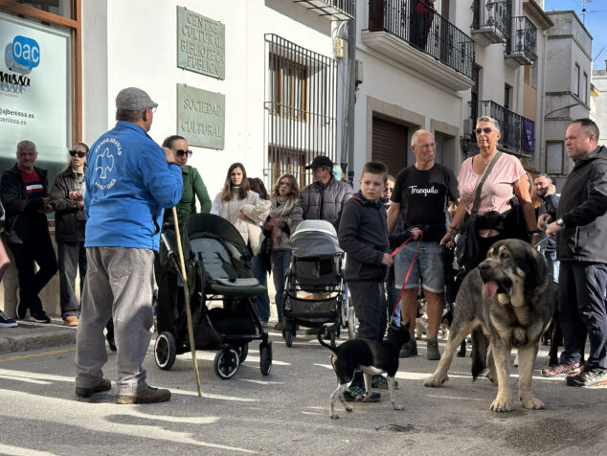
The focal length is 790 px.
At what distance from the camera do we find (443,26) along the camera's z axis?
757 inches

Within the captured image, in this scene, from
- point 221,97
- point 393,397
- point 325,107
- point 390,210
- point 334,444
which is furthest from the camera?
point 325,107

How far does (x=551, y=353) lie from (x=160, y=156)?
155 inches

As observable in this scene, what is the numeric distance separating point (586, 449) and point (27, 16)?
26.5 ft

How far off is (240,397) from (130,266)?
1.21m

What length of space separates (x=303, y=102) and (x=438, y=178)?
23.3ft

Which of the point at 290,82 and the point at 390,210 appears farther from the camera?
the point at 290,82

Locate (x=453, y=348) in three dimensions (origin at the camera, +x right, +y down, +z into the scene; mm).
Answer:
(1125, 902, 5969)

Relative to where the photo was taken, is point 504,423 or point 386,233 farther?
point 386,233

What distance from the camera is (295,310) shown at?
317 inches

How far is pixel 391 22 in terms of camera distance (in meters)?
16.3

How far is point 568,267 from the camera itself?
641 cm

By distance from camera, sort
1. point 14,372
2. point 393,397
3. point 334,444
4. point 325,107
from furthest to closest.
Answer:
point 325,107, point 14,372, point 393,397, point 334,444

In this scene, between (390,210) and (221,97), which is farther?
(221,97)

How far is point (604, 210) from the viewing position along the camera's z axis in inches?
240

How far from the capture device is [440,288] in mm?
7406

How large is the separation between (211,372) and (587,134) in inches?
142

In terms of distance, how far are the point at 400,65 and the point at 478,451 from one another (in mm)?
13901

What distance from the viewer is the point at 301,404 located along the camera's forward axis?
5367 millimetres

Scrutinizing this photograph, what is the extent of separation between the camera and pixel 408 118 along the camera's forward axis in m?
17.9

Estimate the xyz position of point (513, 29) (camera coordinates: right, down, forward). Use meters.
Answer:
(6.70, -6.34, 25.36)

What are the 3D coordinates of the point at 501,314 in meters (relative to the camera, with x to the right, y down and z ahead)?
(1.35, 0.59, 5.45)

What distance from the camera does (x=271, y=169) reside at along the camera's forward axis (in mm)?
13008
